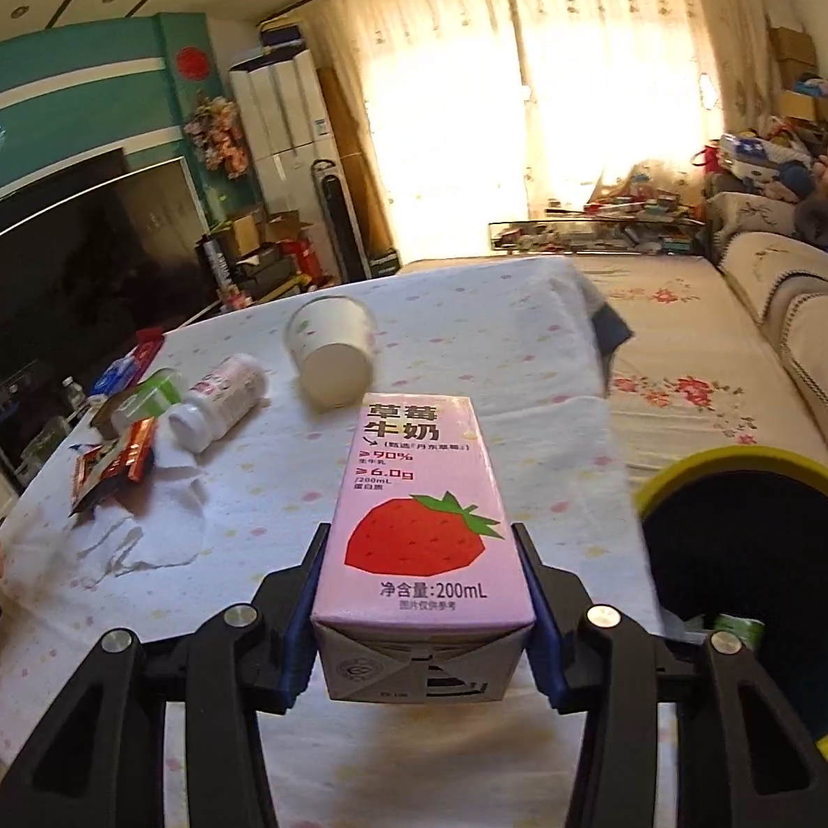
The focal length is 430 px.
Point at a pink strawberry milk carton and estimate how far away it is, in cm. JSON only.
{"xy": [422, 613], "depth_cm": 8.0}
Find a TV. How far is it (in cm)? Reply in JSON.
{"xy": [120, 277], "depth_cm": 150.1}
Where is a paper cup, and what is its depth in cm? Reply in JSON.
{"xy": [328, 337], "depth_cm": 30.3}
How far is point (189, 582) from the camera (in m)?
0.215
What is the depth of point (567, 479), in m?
0.220
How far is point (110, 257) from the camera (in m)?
1.431
